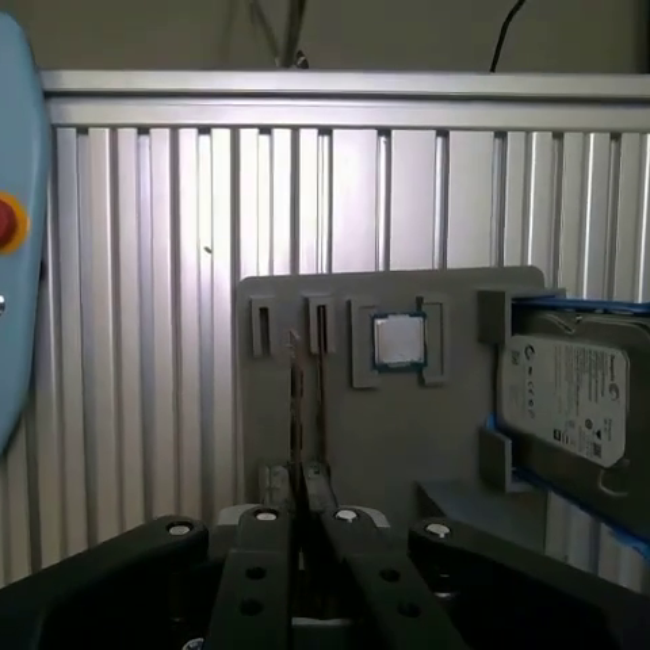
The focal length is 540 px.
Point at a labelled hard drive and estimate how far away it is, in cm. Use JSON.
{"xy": [589, 392], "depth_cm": 26.6}
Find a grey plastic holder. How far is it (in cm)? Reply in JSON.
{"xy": [404, 429], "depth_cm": 36.1}
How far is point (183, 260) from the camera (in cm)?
35.7
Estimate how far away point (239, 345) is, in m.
0.36
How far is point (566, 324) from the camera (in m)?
0.28
